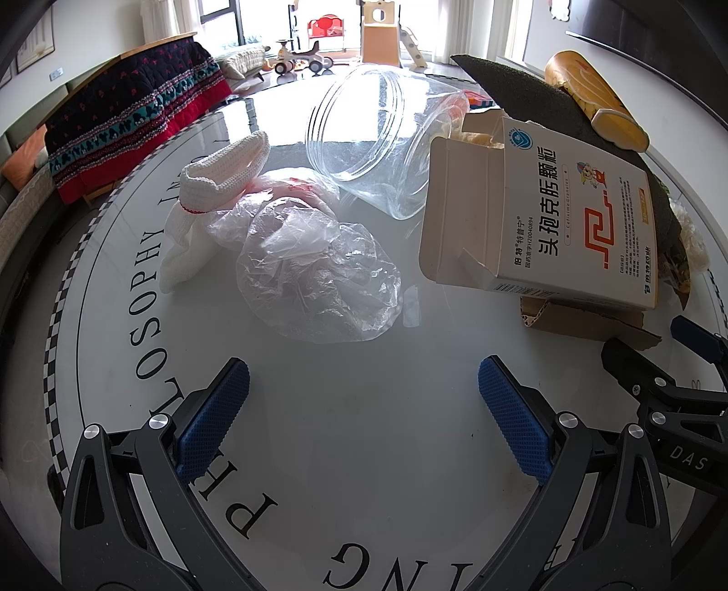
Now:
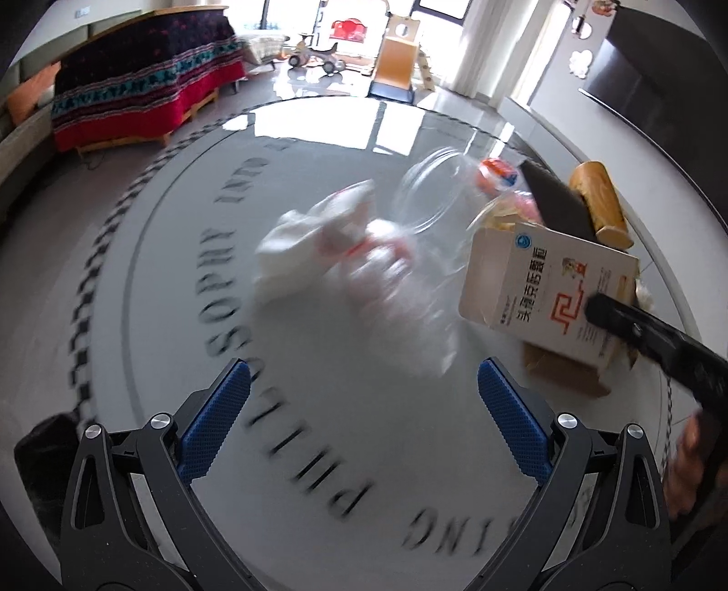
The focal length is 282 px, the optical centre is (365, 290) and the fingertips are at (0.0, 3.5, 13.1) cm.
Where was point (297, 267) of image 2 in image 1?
[189, 239]
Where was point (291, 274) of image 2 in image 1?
[188, 249]
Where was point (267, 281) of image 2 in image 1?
[168, 261]
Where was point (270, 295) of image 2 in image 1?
[175, 277]
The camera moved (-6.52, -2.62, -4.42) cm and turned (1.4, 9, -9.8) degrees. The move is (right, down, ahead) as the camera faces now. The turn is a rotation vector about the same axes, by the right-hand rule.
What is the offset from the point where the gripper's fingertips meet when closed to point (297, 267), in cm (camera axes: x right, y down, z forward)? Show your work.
Same point in image 1: (189, 239)
Lens distortion: too large to triangulate
Depth ≈ 15.7 cm
Right of the camera = (x − centre x) × depth / focal length = (297 − 365) × 15.7 / 282 = -3.8 cm
Down from the camera = (y − centre y) × depth / focal length = (267 − 290) × 15.7 / 282 = -1.3 cm
From the fingertips = (right, down, depth) − fingertips = (-3.8, -1.3, 15.7) − (0.0, 3.5, 13.1) = (-3.8, -4.8, 2.6) cm
Between the fingers? no
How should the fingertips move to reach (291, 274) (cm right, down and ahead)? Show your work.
Same point in image 1: (188, 249)
Lens distortion: too large to triangulate
Depth ≈ 16.0 cm
Right of the camera = (x − centre x) × depth / focal length = (291 − 365) × 16.0 / 282 = -4.2 cm
Down from the camera = (y − centre y) × depth / focal length = (274 − 290) × 16.0 / 282 = -0.9 cm
From the fingertips = (right, down, depth) − fingertips = (-4.2, -0.9, 16.0) − (0.0, 3.5, 13.1) = (-4.2, -4.4, 2.9) cm
Between the fingers? no
